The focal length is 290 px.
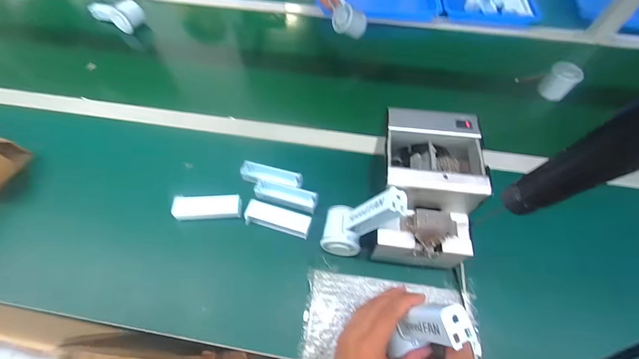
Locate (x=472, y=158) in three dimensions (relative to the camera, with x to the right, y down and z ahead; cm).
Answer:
(21.0, -2.9, 39.9)

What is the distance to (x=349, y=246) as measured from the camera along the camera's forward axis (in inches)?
16.19

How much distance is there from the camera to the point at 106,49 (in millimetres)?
1800

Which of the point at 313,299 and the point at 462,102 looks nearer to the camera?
the point at 313,299

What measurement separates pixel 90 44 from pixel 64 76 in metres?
0.254

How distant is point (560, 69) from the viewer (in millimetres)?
588

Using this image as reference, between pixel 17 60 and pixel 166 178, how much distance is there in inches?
70.58

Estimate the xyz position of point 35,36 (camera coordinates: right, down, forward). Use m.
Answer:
(-1.492, -0.755, 1.532)

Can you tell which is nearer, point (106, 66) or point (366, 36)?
point (366, 36)

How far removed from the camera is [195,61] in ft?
7.144

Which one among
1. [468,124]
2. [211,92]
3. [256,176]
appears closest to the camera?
[468,124]

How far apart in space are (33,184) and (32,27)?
157.5cm

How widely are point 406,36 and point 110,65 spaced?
192.2 cm

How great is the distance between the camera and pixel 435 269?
436 millimetres

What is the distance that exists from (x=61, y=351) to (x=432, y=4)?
1025 millimetres

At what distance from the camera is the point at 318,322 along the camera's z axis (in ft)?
1.309

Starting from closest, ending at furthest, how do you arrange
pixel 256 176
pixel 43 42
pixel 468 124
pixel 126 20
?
pixel 468 124 → pixel 256 176 → pixel 126 20 → pixel 43 42

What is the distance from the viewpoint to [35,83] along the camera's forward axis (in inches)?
66.18

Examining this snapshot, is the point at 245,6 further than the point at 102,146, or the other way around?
the point at 245,6

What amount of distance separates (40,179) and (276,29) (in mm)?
910

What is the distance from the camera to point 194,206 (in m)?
0.462

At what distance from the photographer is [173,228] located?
20.48 inches

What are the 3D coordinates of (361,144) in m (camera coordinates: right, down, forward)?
(0.074, -0.062, 0.512)
